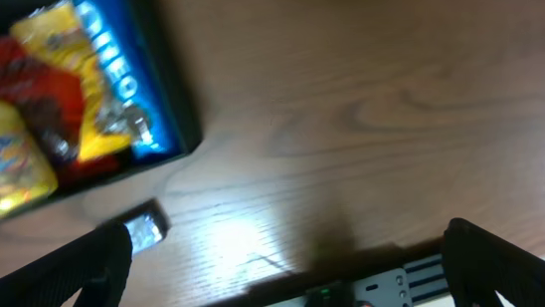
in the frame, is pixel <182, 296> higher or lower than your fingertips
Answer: lower
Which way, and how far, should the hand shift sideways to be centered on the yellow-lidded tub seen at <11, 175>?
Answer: left by 22.8 cm
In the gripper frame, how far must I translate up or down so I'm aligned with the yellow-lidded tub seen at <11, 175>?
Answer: down by 7.7 cm
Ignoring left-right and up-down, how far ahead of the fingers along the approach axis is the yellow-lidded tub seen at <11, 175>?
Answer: ~15.1 cm
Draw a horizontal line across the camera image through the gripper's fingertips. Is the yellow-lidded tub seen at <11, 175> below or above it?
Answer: above
